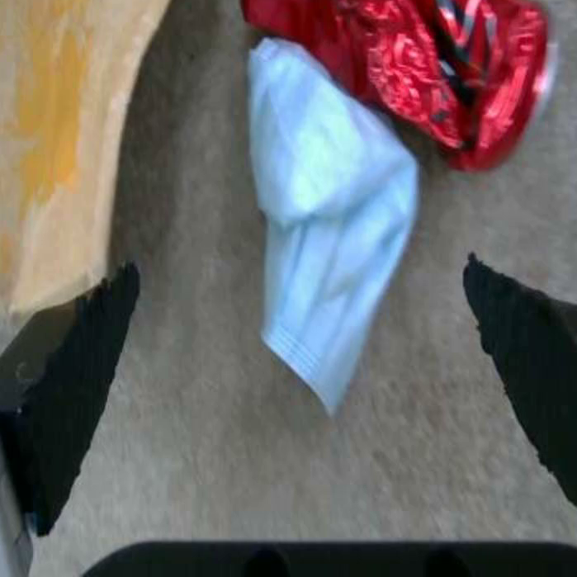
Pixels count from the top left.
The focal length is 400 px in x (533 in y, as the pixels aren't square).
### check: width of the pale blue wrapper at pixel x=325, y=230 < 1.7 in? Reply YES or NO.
NO.

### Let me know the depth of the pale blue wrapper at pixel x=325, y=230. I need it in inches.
Approximately 6.2 in.

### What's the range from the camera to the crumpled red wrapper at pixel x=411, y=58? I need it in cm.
Approximately 16.1 cm.

